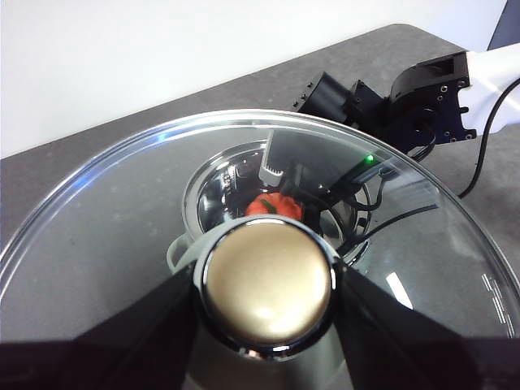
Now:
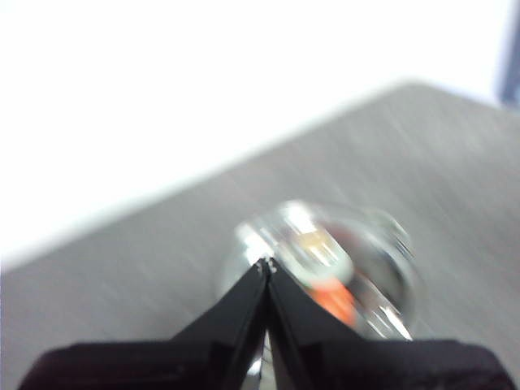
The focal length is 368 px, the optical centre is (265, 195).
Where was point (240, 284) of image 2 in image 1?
on the gripper
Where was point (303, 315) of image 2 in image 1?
on the gripper
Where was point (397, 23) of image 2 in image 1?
out of view
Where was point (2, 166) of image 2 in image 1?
out of view
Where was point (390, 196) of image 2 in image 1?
hidden
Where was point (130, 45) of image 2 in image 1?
out of view
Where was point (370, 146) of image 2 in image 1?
hidden
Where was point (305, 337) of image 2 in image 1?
on the gripper
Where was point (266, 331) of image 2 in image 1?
on the gripper
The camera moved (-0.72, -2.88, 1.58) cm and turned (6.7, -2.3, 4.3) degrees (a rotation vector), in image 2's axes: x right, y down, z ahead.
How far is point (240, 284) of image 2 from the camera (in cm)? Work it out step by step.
Match in image 1: it moves with the camera, so can't triangulate
Depth by eye: about 10.6 cm
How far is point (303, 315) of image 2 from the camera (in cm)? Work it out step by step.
Match in image 1: it moves with the camera, so can't triangulate
Depth by eye: about 8.8 cm
